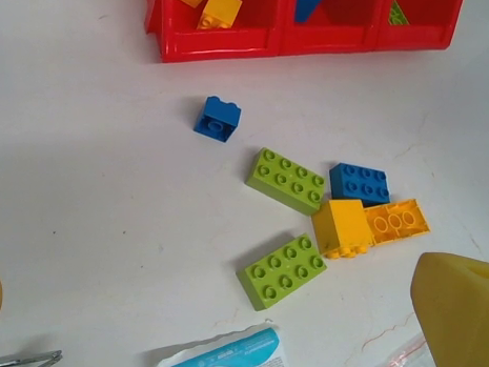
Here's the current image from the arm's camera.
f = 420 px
Q: To end up at the small blue brick at (217, 122), should the yellow lego at (341, 227) be nudged left or right?
A: Left
Q: Is the green lego at (276, 276) to the right of the parallel jaws? Write 1 for yes and 0 for no.
A: 1
Q: For reaching the small blue brick at (217, 122), does the yellow lego at (341, 227) go up or down in the picture?
A: Up
Q: In image coordinates, must the green lego at (276, 276) move up or down to reach the small blue brick at (217, 122)?
A: Up
